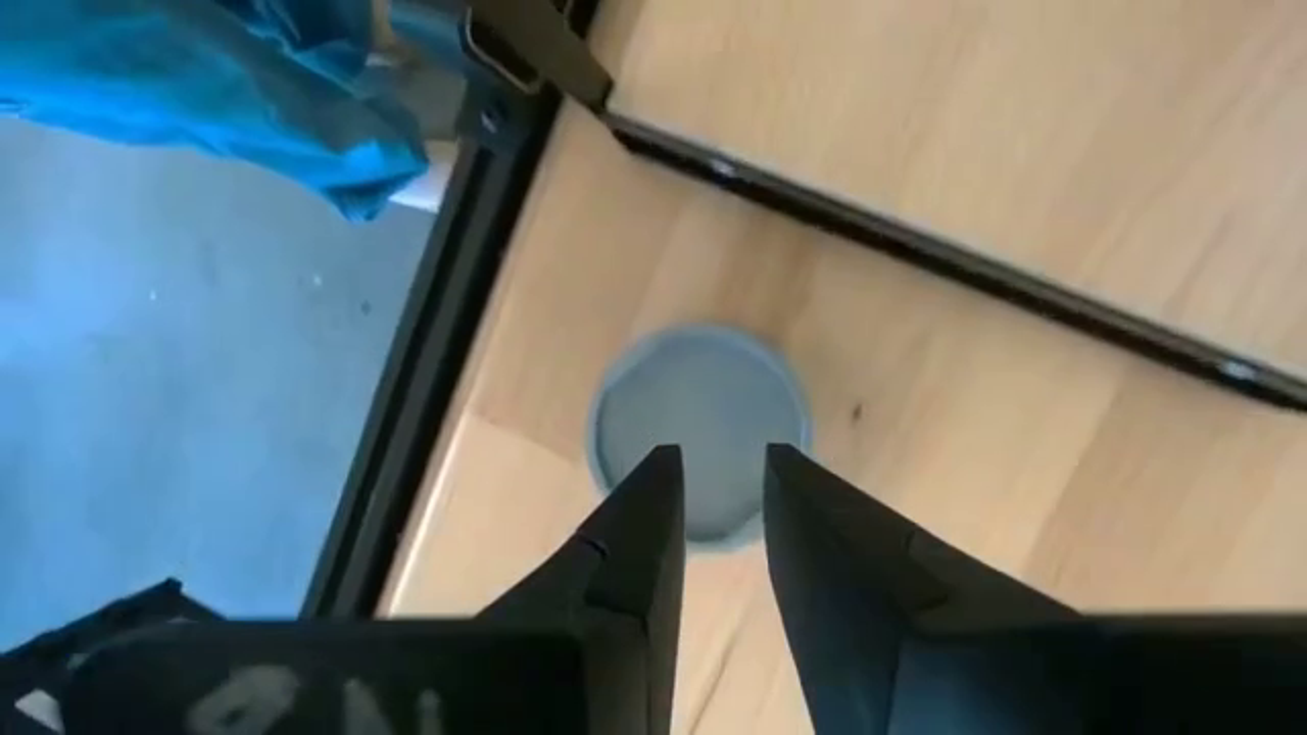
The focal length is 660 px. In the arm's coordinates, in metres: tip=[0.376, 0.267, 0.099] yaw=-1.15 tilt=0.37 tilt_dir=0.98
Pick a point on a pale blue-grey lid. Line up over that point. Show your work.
Pale blue-grey lid: at (701, 390)
Spot straight below the gripper: (747, 418)
Gap right in the picture ≈ -0.013 m
Gap up in the picture ≈ 0.007 m
Picture right, in the arm's axes = (cos(yaw), sin(yaw)) = (cos(-1.15), sin(-1.15)) = (0.408, -0.913)
Picture up, in the arm's axes = (-sin(yaw), cos(yaw)) = (0.913, 0.408)
Move = gap right · picture right + gap up · picture up = -0.013 · (0.408, -0.913) + 0.007 · (0.913, 0.408) = (0.001, 0.015) m
New position = tip + move = (0.376, 0.267) + (0.001, 0.015) = (0.377, 0.282) m
Distance to move = √(0.001² + 0.015²) = 0.015 m
Already lined up (within 0.02 m)? 0.015 < 0.02, so yes
